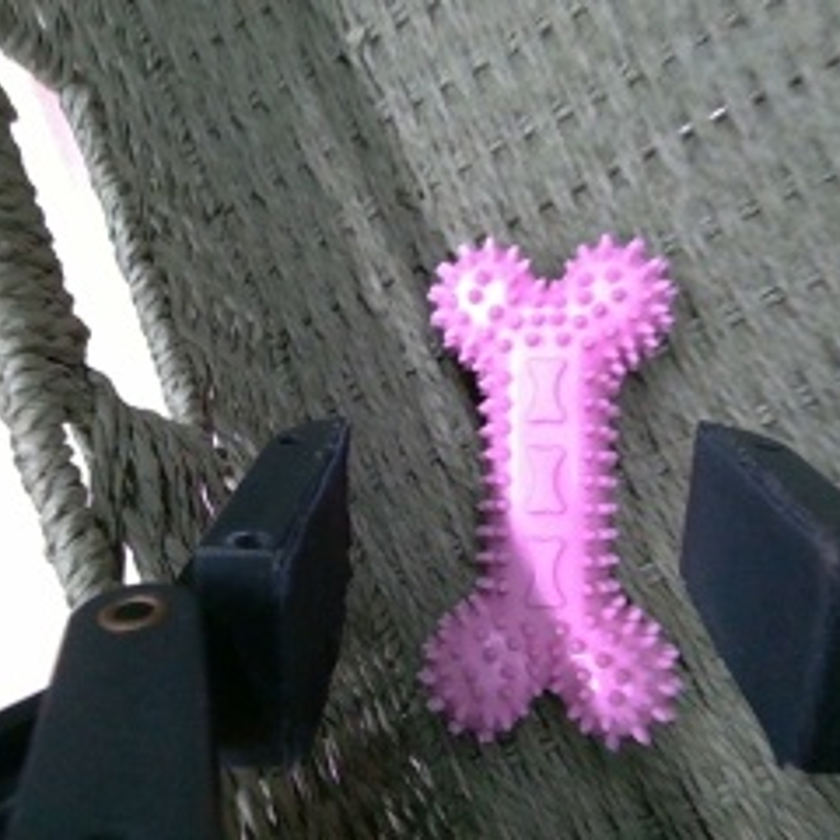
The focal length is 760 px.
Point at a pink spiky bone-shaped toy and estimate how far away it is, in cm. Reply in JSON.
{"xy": [544, 631], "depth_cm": 16.9}
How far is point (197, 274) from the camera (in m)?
0.181
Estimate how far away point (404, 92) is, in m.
0.222
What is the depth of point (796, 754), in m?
0.076
